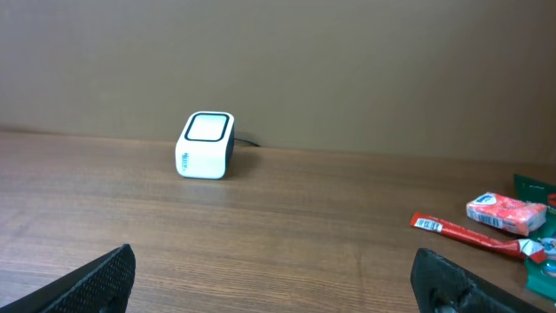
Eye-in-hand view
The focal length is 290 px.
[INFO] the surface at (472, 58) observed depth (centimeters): 53.4
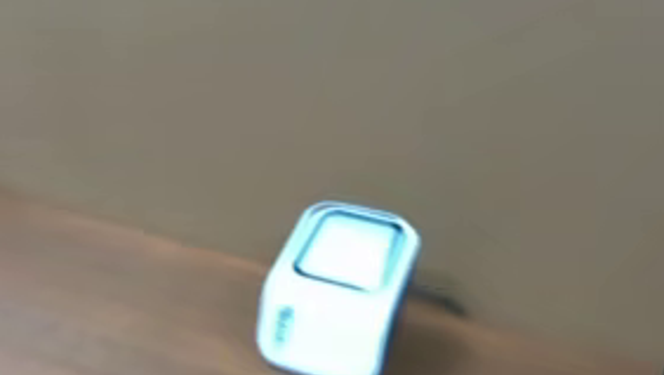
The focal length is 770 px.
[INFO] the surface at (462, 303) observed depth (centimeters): 67.4
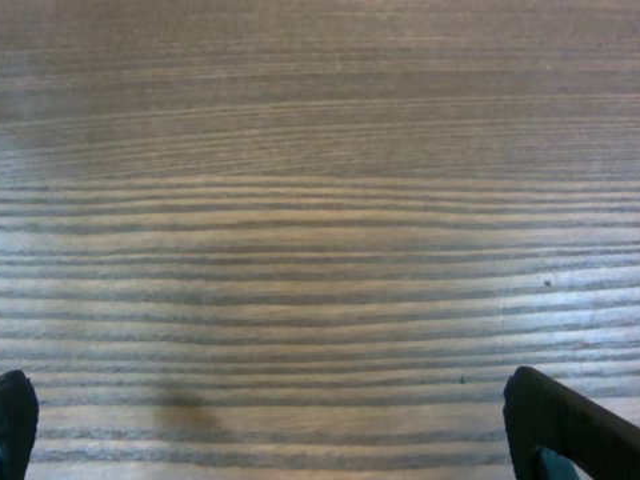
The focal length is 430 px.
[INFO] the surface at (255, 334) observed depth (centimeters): 16.7
